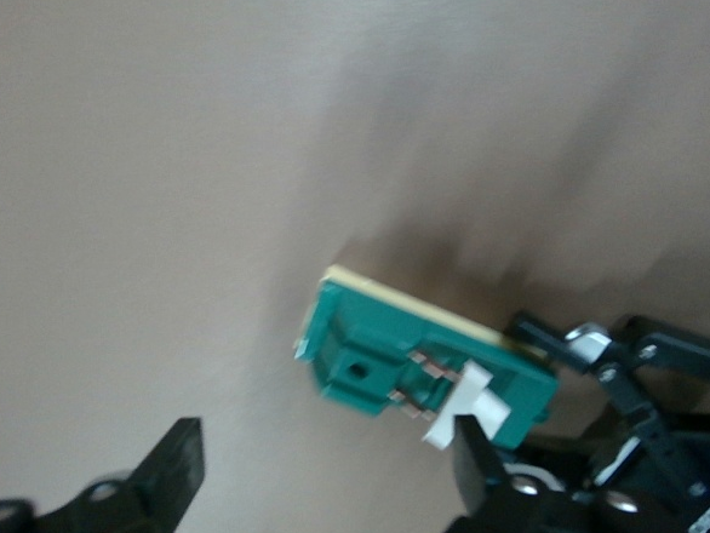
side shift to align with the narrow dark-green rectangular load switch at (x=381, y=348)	Right 23 mm
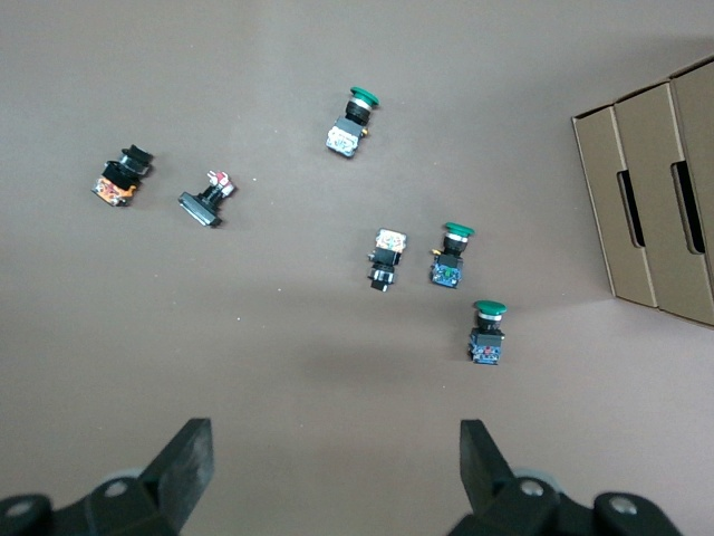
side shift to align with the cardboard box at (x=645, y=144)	Right 299 mm
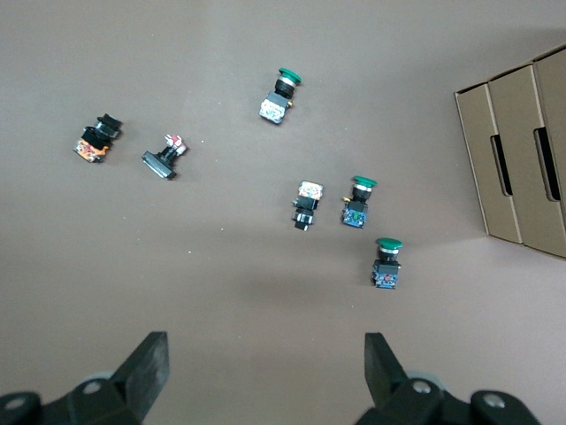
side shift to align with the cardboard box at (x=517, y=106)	Right 298 mm
